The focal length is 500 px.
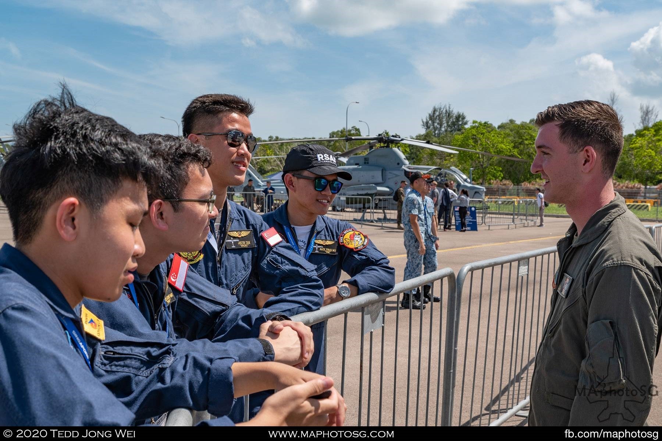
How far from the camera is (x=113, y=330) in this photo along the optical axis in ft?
4.95

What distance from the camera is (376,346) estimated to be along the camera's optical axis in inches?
218

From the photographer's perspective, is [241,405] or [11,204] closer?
[11,204]

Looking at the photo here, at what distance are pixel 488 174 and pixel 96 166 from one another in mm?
65327

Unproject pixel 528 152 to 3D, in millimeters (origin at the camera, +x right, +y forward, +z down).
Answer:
(26366, 66188, -9067)

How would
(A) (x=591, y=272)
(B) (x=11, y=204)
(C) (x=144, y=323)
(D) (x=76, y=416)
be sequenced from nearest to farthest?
(D) (x=76, y=416) → (B) (x=11, y=204) → (C) (x=144, y=323) → (A) (x=591, y=272)

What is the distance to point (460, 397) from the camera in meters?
4.20

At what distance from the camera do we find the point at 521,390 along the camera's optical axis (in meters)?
4.60

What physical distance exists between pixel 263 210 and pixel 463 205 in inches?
323

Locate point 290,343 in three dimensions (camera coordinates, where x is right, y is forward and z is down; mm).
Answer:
(-157, 1929, 480)

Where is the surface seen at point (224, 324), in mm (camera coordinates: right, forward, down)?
(-461, 2143, 451)

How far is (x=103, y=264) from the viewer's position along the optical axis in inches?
47.1

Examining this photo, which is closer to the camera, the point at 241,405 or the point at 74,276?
the point at 74,276

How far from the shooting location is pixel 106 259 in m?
1.19

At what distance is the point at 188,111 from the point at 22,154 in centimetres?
194

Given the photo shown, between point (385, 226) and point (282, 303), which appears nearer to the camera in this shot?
point (282, 303)

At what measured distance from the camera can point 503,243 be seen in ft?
55.3

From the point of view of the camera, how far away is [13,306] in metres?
1.00

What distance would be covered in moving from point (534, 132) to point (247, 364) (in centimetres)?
7240

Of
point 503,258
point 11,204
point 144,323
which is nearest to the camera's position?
point 11,204

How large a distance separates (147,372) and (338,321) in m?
5.31

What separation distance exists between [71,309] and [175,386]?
45 cm

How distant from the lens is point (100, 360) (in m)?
1.42
